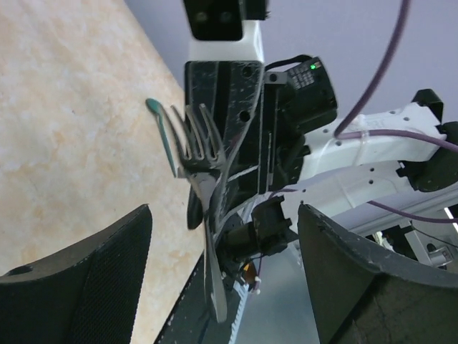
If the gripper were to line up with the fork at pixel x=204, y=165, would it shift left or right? left
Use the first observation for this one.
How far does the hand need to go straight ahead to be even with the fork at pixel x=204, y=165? 4 cm
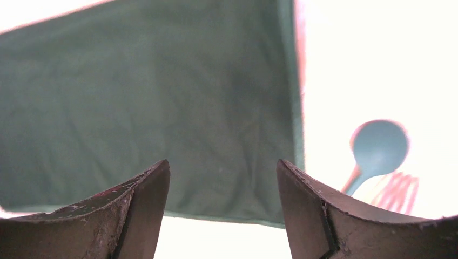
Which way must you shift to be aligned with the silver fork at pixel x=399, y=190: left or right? right
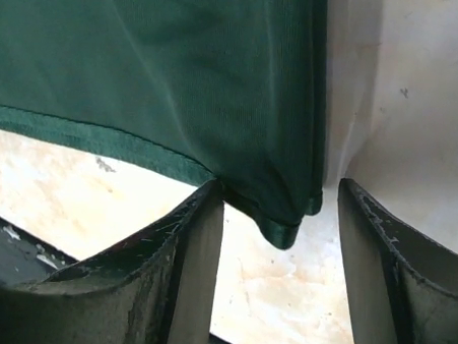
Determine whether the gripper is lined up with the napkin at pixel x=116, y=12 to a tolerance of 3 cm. no
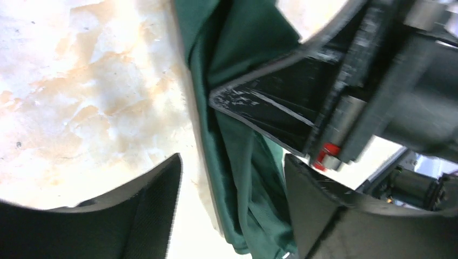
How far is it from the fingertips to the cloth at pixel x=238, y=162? 4 cm
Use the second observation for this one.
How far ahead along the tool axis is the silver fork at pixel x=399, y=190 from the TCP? 1 cm
